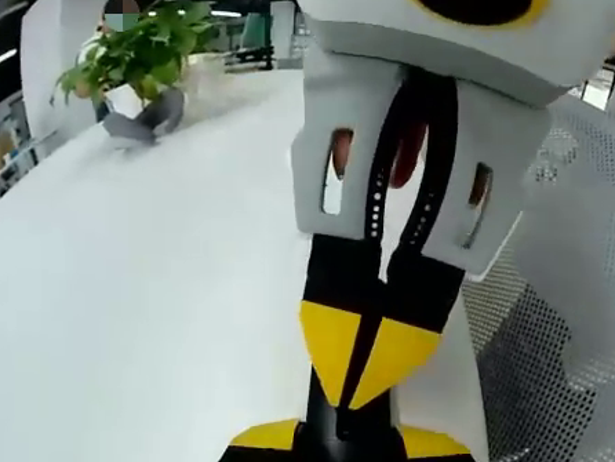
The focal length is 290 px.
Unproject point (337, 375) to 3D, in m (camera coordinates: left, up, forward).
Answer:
(-0.010, -0.055, 0.102)

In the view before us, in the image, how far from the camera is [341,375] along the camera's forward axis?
10.1 centimetres

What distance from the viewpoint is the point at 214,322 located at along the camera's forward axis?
0.17 metres

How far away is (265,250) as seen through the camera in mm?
215

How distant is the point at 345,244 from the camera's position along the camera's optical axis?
9.5 centimetres

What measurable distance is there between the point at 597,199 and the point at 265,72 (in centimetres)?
142.1

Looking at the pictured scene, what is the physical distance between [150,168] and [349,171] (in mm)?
375

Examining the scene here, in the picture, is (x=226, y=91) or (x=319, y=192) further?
(x=226, y=91)

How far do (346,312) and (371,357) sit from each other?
0.02 metres

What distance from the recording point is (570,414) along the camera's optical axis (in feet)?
0.31

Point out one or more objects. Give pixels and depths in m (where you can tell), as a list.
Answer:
- white table (117, 310): 0.174 m
- potted plant (138, 55)

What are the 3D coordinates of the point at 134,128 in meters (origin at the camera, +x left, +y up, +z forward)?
(0.298, 0.183, 0.414)

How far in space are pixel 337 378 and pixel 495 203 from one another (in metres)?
0.09

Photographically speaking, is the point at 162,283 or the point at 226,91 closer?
the point at 162,283

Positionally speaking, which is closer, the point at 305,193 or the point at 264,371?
the point at 305,193

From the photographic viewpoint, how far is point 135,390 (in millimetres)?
128

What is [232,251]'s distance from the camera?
217 mm

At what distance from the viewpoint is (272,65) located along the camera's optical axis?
169.9cm
